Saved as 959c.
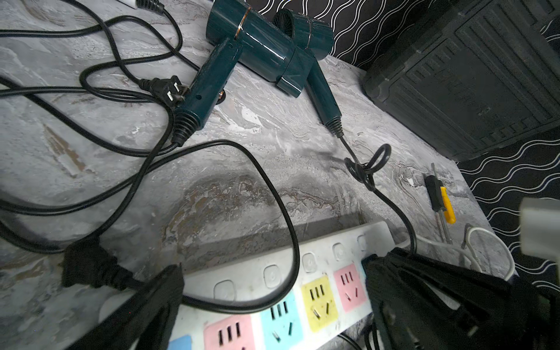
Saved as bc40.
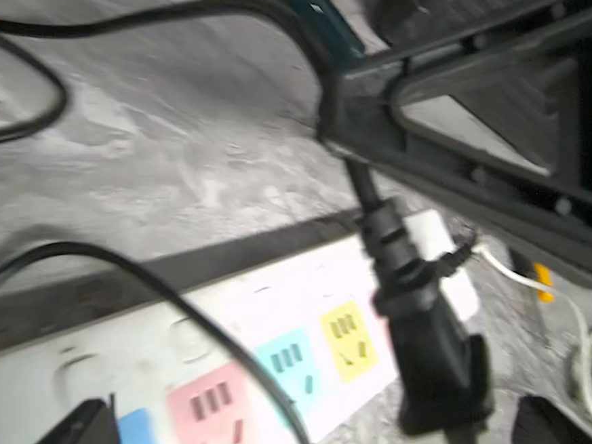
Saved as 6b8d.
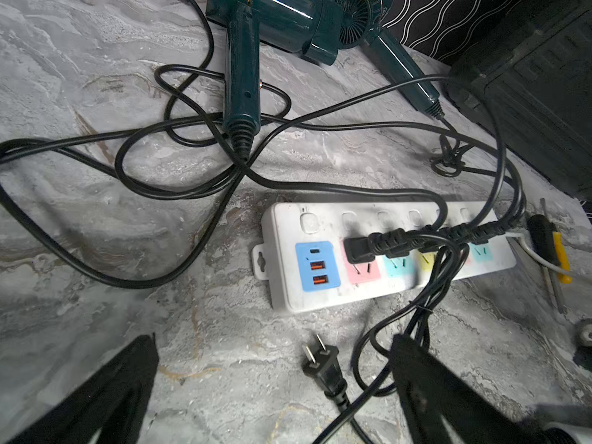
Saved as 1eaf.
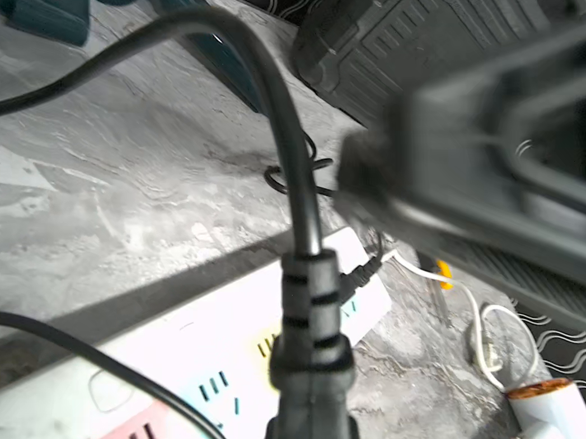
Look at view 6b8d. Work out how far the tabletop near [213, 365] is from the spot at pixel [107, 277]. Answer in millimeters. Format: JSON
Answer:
{"result_mm": 87}
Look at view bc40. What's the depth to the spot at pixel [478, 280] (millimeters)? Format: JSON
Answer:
{"result_mm": 410}
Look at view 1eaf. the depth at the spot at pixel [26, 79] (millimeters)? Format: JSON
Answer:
{"result_mm": 232}
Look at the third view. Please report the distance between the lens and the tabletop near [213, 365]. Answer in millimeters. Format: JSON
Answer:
{"result_mm": 167}
